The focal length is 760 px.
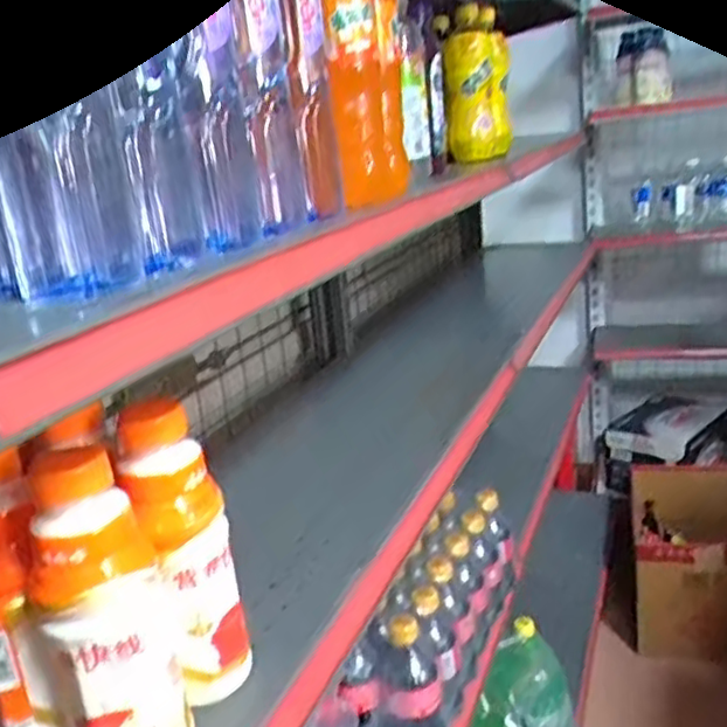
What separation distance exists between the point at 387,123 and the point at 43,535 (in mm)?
493

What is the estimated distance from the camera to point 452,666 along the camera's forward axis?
0.87m

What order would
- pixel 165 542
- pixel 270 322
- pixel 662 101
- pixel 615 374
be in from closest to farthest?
pixel 165 542
pixel 270 322
pixel 662 101
pixel 615 374

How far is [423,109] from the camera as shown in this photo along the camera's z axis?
3.025 feet

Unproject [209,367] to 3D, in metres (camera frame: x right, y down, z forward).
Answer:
(-0.201, 0.005, 1.001)

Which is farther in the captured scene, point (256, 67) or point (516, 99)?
point (516, 99)

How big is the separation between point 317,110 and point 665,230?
6.569ft

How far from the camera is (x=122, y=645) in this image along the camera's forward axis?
0.41 meters

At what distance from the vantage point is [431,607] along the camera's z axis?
0.86m

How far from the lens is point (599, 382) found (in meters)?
2.52

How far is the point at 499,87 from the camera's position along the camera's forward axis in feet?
3.71

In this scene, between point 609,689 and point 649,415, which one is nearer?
point 609,689

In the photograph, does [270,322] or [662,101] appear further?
[662,101]

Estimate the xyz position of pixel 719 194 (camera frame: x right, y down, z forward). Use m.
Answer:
(1.017, -0.483, 2.184)

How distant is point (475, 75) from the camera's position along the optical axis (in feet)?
3.52

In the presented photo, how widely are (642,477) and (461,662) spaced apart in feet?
4.43

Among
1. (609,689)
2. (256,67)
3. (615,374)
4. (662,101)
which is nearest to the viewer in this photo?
(256,67)

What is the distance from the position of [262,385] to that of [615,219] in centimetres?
169.1

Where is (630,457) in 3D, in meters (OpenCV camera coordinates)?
(0.746, 0.263, 2.135)

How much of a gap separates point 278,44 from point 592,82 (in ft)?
6.34

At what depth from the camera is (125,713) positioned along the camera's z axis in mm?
418

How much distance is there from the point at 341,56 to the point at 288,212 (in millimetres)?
186

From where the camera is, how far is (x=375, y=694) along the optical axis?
81.7 cm
